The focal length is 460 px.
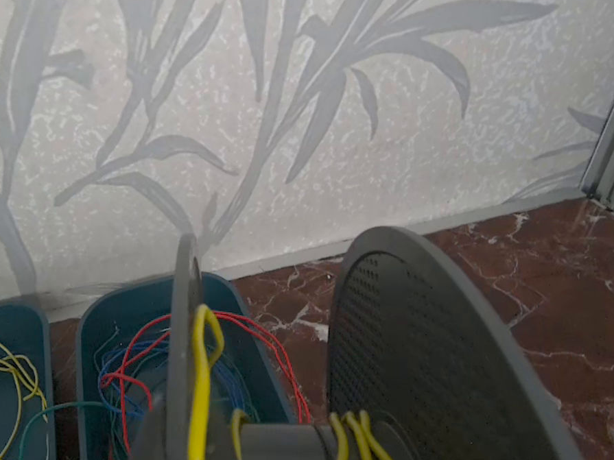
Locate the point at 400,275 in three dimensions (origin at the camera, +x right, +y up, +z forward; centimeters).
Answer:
(2.3, -1.1, 13.9)

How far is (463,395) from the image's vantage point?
0.12 meters

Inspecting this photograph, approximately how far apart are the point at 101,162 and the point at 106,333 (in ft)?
0.56

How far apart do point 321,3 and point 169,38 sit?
162mm

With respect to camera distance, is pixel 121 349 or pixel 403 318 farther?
pixel 121 349

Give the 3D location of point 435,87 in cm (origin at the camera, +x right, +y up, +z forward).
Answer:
(14.7, 16.4, 60.3)

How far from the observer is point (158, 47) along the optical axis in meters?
0.42

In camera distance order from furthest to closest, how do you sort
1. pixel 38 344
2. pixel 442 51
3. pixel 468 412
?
pixel 442 51 → pixel 38 344 → pixel 468 412

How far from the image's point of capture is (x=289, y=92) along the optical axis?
0.52 meters

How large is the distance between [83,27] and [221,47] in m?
0.14

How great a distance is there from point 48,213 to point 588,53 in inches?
27.21

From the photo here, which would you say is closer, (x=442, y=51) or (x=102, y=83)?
(x=102, y=83)

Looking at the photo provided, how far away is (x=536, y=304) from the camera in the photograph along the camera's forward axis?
23.64 inches

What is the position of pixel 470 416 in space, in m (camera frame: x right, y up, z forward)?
(0.032, -0.036, 0.115)

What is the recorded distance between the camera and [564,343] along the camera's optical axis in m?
0.56

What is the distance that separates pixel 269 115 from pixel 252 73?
53 mm

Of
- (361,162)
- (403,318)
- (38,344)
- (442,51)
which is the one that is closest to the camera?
(403,318)

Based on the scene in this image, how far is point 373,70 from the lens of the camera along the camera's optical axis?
1.809ft

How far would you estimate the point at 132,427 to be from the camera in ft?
1.37

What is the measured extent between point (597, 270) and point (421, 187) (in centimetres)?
20.3

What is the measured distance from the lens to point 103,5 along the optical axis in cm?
37.8

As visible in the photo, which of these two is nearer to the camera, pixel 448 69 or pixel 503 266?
pixel 448 69

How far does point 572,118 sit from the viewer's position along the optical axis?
733mm
